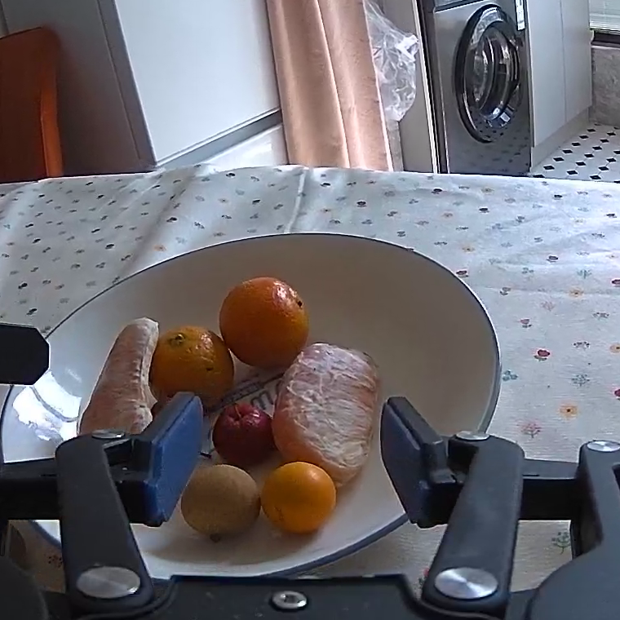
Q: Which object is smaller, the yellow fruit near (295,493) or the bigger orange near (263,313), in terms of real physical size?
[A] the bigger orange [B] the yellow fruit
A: B
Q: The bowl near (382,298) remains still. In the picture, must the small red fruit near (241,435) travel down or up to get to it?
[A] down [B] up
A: B
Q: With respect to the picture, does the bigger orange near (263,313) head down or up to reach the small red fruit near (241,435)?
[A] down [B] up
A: A
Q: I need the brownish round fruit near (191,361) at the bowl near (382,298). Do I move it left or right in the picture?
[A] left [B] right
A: B
